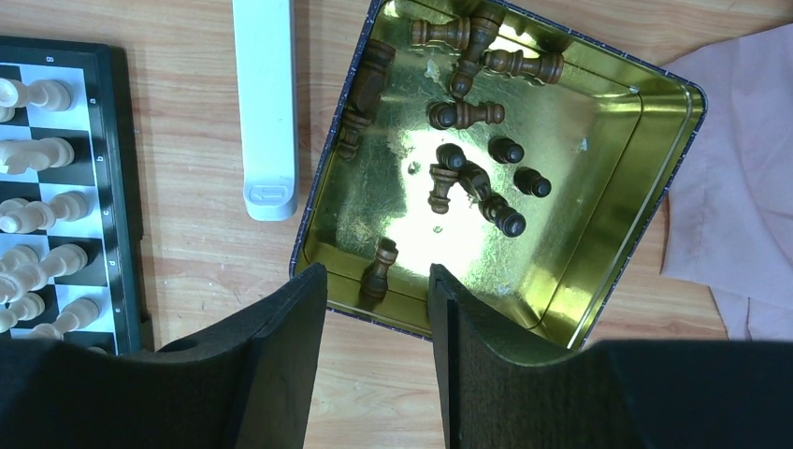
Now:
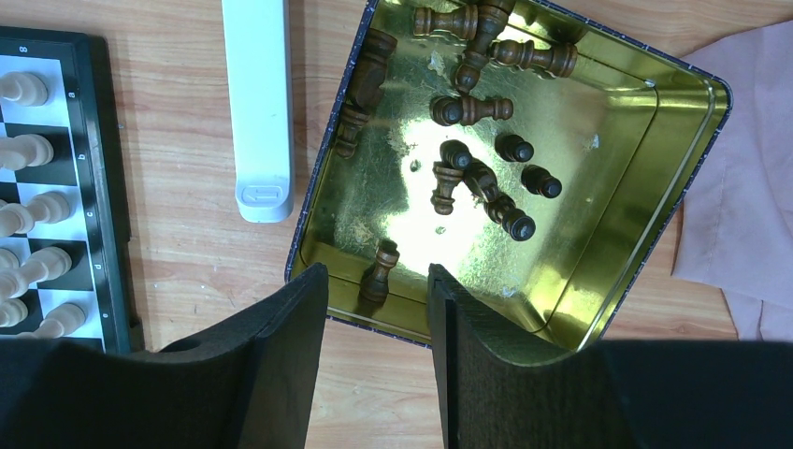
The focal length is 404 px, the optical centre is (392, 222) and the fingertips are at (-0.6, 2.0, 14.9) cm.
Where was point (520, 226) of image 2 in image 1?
[511, 222]
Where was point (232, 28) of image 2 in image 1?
[241, 38]
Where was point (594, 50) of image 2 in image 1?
[580, 59]
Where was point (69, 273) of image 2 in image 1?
[85, 269]
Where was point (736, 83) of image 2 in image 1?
[713, 89]
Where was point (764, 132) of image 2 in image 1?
[742, 135]
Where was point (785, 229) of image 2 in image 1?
[765, 227]
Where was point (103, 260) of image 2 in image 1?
[117, 257]
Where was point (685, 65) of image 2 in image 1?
[662, 71]
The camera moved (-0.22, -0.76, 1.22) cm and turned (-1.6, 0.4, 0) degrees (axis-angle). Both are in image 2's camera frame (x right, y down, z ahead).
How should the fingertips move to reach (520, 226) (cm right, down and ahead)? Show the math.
Match in image 1: (511, 222)
Lens distortion: small
Corrected for the turn = (511, 222) rotated by (1.6, -0.4, 0) degrees = (508, 211)
Disparity in y = 211 - 226 = -15 px
Pixels from centre = 211 - 222 = -11 px
Depth = (focal length × move down - pixels from centre × move ahead) / disparity = (404 × (-0.76) - (-11) × 1.22) / (-15) = (-307.04 - (-13.42)) / (-15) = -293.62 / (-15) = 19.6 cm
Right of the camera = (x - centre x) × depth / focal length = (520 - 392) × 19.6 / 404 = 6.2 cm
Down from the camera = (y - centre y) × depth / focal length = (226 - 222) × 19.6 / 404 = 0.2 cm
Offset = (right, down, depth) - fingertips = (6.2, 0.2, 19.6) - (-0.6, 2.0, 14.9) = (6.8, -1.8, 4.7) cm
Between the fingers? no
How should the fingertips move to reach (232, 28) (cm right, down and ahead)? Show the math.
Match in image 1: (241, 38)
Lens distortion: small
Corrected for the turn = (241, 38) rotated by (1.6, -0.4, 0) degrees = (236, 24)
Disparity in x = 236 - 232 = 4 px, too small to triangulate
Depth ≈ 19.3 cm
Right of the camera ≈ -7.8 cm
Down from the camera ≈ -9.4 cm
Offset = (right, down, depth) - fingertips = (-7.8, -9.4, 19.3) - (-0.6, 2.0, 14.9) = (-7.2, -11.4, 4.4) cm
Between the fingers? no
